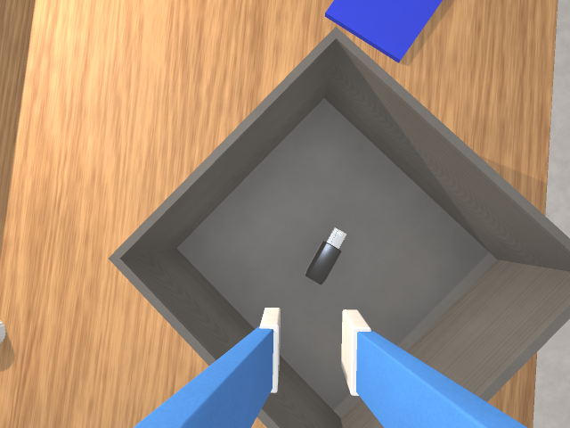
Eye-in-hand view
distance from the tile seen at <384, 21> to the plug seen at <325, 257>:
22.2 cm.
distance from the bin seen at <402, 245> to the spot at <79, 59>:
35.8 cm.
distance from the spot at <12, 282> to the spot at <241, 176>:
24.7 cm.
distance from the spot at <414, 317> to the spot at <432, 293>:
2.6 cm.
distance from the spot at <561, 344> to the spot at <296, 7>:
148.2 cm.
